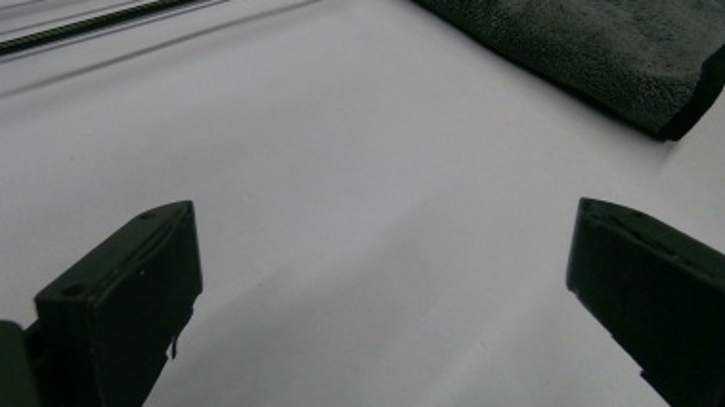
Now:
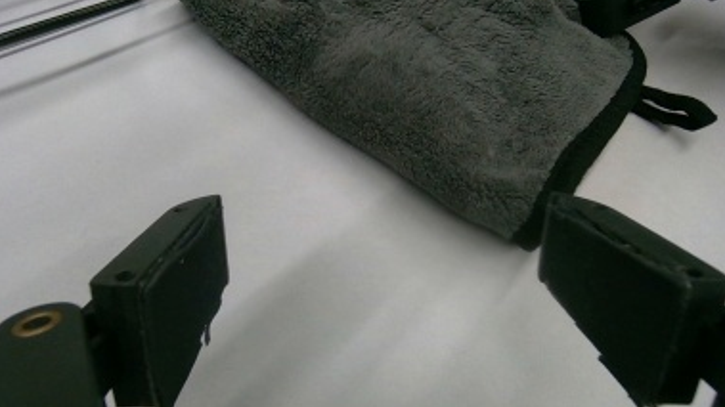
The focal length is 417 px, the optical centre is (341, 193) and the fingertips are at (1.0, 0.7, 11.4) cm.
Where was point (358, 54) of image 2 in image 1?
out of view
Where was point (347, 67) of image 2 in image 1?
[525, 6]
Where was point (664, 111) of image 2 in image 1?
out of view
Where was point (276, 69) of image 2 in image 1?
[469, 6]
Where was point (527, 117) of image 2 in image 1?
[662, 48]
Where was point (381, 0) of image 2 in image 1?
out of view
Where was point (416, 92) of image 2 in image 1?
[583, 22]
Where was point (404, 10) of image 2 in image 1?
out of view
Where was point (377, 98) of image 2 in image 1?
[554, 25]
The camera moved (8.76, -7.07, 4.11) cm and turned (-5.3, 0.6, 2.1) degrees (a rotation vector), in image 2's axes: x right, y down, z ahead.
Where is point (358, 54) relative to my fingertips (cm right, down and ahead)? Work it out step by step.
Same point in image 1: out of view, so can't triangulate
Estimated depth ~ 16.8 cm
Right of the camera = (x - centre x) * depth / focal length = (358 - 341) * 16.8 / 417 = 0.7 cm
Down from the camera = (y - centre y) * depth / focal length = (54 - 193) * 16.8 / 417 = -5.6 cm
Offset = (right, down, depth) - fingertips = (0.7, -5.6, 16.8) - (1.0, 0.7, 11.4) = (-0.3, -6.3, 5.4) cm
Between the fingers? no
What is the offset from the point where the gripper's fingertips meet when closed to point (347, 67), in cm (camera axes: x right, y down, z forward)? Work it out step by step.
Same point in image 1: (525, 6)
Lens distortion: small
Corrected for the turn = (525, 6) rotated by (5.3, -0.6, -2.1) degrees = (521, -48)
Shift in x = 521 - 347 = 174 px
Pixels from centre = 521 - 341 = 180 px
Depth = (focal length * move right - pixels from centre * move ahead) / shift = (417 * 8.76 - 180 * 4.11) / 174 = (3652.92 - 739.8) / 174 = 2913.12 / 174 = 16.7 cm
Right of the camera = (x - centre x) * depth / focal length = (347 - 341) * 16.7 / 417 = 0.2 cm
Down from the camera = (y - centre y) * depth / focal length = (67 - 193) * 16.7 / 417 = -5.0 cm
Offset = (right, down, depth) - fingertips = (0.2, -5.0, 16.7) - (1.0, 0.7, 11.4) = (-0.8, -5.7, 5.3) cm
Between the fingers? no
